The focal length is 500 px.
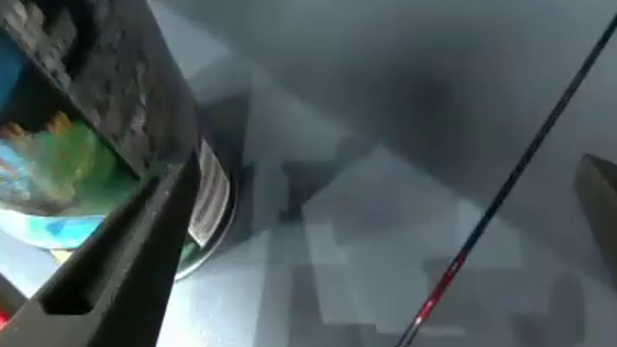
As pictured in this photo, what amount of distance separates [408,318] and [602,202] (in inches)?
3.59

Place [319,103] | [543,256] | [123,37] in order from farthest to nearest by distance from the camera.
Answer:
[319,103]
[543,256]
[123,37]

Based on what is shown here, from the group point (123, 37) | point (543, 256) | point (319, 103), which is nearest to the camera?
point (123, 37)

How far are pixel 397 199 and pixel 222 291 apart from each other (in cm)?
7.7

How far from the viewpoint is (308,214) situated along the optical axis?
199 millimetres

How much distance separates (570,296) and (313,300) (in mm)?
96

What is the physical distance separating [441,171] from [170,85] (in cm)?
11.9

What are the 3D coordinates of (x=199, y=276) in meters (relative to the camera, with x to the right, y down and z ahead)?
(-0.041, 0.039, 0.192)

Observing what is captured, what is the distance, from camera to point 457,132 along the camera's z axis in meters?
0.212

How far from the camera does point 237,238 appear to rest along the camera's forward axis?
19.7cm

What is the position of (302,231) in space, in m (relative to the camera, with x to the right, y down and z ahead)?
(-0.002, 0.023, 0.196)

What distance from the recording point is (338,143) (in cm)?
21.4

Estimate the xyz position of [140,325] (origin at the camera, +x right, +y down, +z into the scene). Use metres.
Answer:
(-0.030, 0.027, 0.091)

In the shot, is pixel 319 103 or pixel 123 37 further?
pixel 319 103

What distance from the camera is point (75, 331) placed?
0.248 ft

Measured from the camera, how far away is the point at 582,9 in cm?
23.7

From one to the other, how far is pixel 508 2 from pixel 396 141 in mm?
102

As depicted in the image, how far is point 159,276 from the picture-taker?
0.100 m

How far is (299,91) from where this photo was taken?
0.230 m

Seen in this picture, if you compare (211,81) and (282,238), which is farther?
(211,81)

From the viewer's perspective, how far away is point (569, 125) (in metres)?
0.209

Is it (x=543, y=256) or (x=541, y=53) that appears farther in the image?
(x=541, y=53)

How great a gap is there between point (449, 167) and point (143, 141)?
0.421 feet
